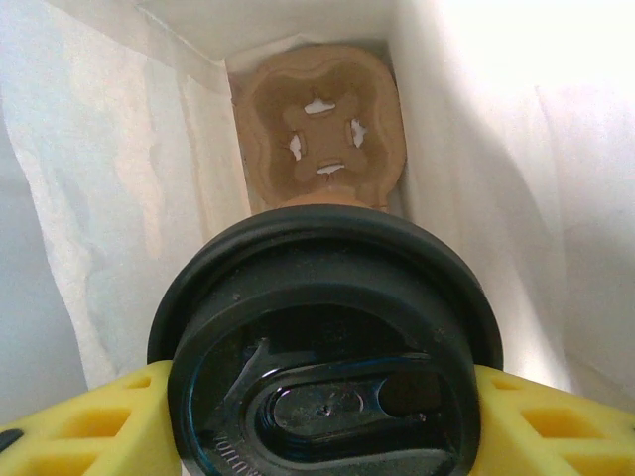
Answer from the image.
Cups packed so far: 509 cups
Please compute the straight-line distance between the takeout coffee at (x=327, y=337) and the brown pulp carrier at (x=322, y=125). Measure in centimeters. 24.3
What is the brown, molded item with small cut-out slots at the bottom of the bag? A cup carrier.
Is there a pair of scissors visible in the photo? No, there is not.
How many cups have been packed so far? 509 cups.
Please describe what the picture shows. Yellow gripper fingers hold a cup with a glossy black lid above a pale bag that has a brown molded carrier at its bottom.
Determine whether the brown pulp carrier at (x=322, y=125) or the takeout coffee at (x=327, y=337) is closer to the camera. takeout coffee
